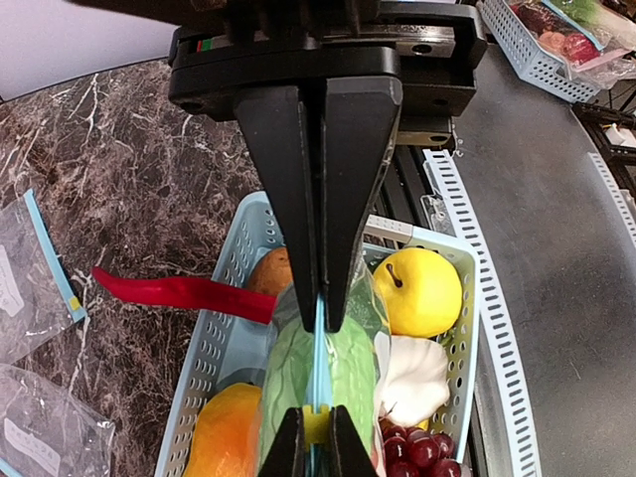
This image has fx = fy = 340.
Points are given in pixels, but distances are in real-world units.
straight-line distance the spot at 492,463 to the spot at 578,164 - 491 mm
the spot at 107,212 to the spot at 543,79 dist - 744 mm
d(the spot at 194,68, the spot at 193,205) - 295 mm
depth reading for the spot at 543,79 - 488 mm
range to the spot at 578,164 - 450 mm
